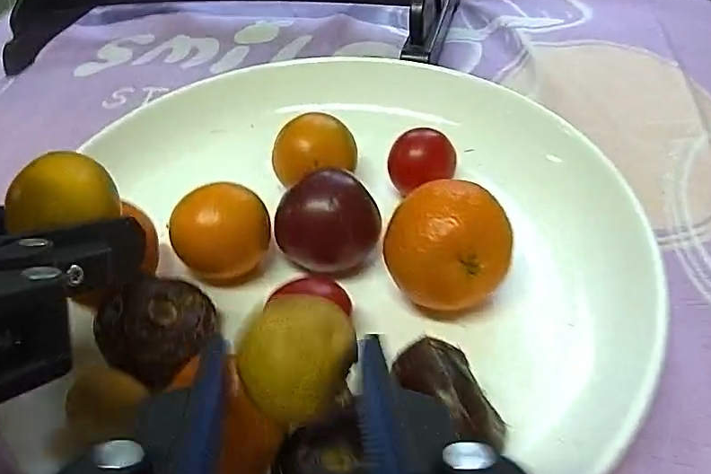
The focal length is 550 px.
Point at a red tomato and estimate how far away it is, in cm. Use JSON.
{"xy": [424, 156], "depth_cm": 22.8}
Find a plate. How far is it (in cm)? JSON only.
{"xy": [568, 343], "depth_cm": 17.3}
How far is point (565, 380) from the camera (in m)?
0.163
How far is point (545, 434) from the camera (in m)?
0.148
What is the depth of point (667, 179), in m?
0.223
